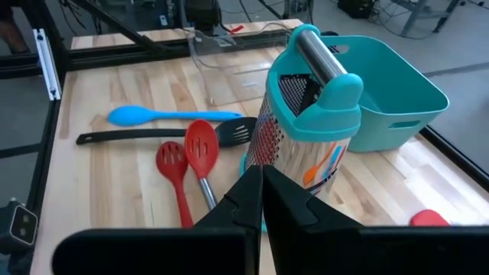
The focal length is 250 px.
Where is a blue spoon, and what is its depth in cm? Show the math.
Pixel: (127, 115)
Edges: (108, 115), (241, 115)
Apparent size = 241 - 108 = 133 px
Actual size ≈ 26.8 cm
Distance = focal length * actual size / apparent size = 250 * 26.8 / 133 = 50.4 cm
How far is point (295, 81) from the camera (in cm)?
31.5
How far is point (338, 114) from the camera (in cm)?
21.9
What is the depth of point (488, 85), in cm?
233.8
